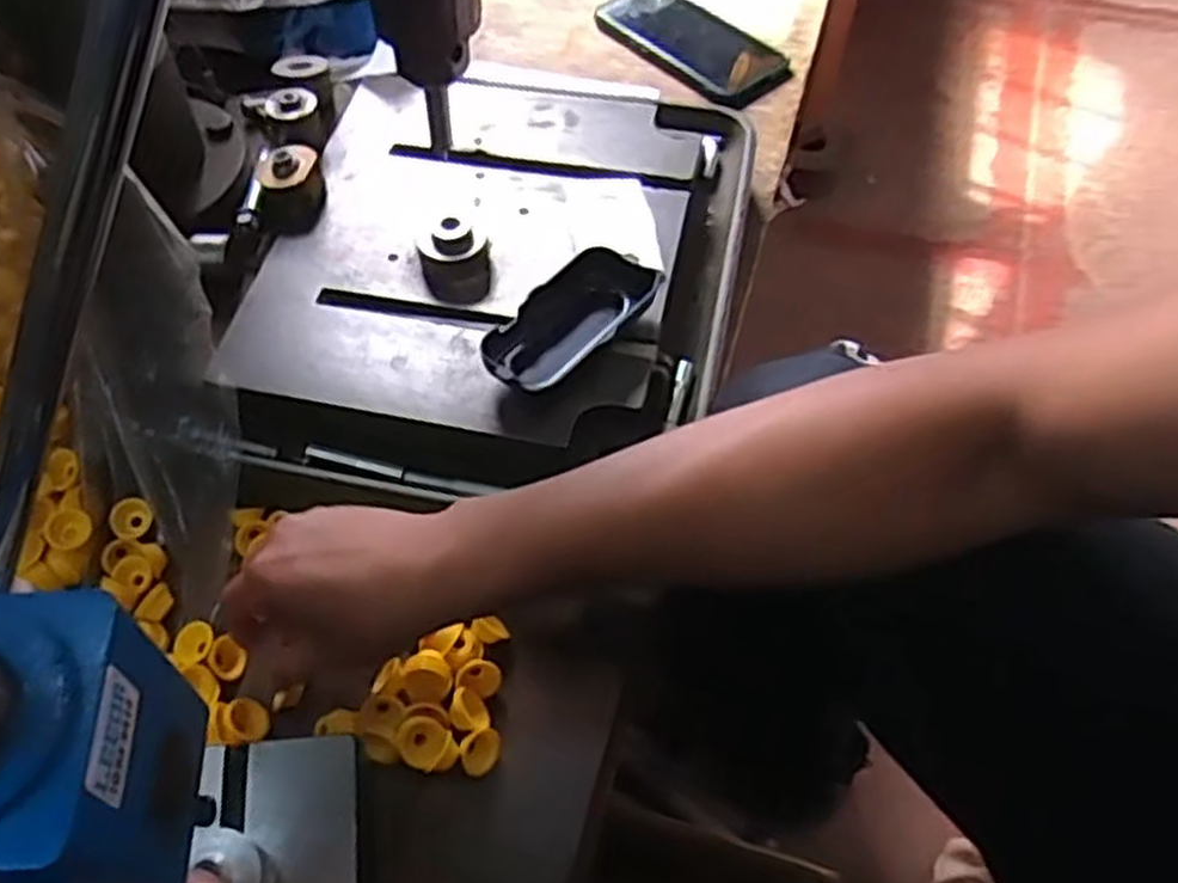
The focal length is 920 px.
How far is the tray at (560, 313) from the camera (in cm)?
52.3
